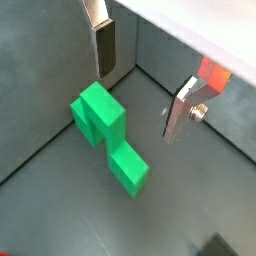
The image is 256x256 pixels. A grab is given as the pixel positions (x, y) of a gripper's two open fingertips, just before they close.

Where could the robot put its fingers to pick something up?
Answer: [[97, 150], [126, 111]]

